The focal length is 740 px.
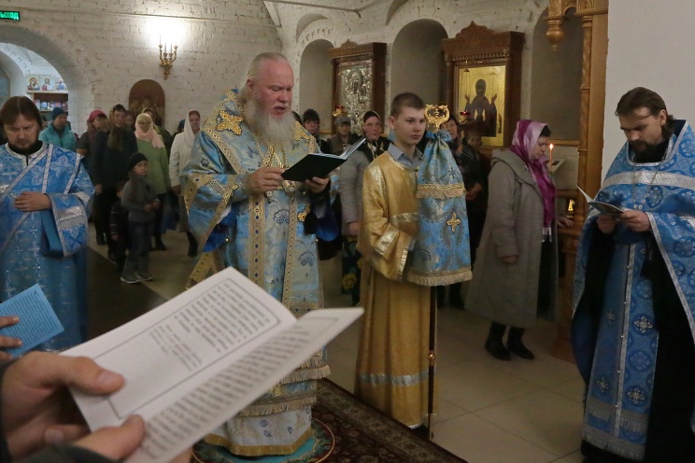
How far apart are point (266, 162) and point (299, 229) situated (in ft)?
1.11

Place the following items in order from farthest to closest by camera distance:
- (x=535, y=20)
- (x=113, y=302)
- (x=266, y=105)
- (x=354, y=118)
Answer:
(x=354, y=118)
(x=535, y=20)
(x=113, y=302)
(x=266, y=105)

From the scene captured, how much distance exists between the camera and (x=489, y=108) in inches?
389

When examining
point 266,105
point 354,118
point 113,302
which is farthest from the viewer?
point 354,118

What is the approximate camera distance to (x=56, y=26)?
13074 mm

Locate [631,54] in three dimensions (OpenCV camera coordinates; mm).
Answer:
(1760, -1095, 4590)

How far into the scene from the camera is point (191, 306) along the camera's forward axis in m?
1.16

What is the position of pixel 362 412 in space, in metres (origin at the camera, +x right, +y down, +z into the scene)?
(0.08, 0.95, 3.89)

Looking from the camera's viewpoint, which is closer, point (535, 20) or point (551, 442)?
point (551, 442)

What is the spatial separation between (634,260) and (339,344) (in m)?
2.66

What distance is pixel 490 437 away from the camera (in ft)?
12.7

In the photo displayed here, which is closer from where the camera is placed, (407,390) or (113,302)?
(407,390)

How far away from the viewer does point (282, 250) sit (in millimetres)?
3366

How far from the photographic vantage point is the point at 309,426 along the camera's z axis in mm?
3535

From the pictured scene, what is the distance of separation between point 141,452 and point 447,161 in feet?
9.25

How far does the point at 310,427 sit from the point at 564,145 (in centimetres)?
626

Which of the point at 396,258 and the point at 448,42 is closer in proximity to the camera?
the point at 396,258

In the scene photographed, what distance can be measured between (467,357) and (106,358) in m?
4.38

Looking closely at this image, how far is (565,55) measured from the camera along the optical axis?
9.47 m

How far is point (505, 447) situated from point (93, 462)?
3224 millimetres

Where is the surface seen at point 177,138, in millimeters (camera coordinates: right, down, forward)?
(-2102, -1152, 9138)

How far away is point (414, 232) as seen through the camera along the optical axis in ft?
12.1

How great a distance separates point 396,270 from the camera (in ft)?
11.7
